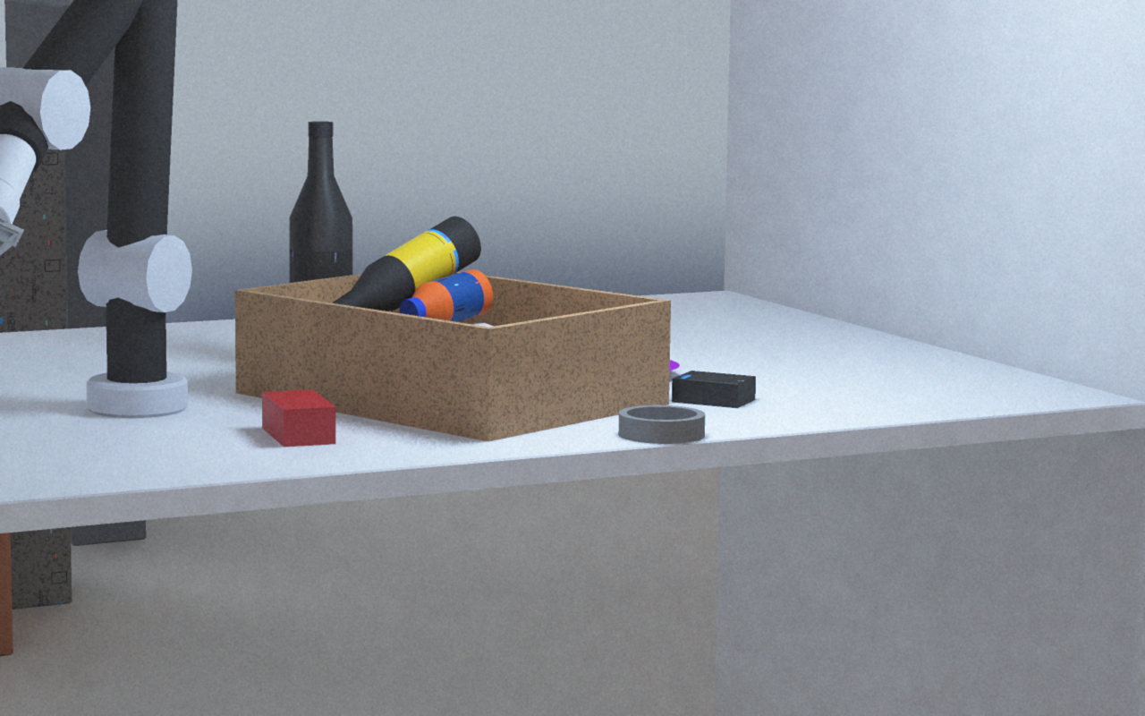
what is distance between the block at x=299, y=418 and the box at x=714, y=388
0.51 metres
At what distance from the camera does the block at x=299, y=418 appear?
2.67 metres
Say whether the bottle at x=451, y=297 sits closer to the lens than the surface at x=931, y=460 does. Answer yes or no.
yes
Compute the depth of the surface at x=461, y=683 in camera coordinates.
4.31 metres
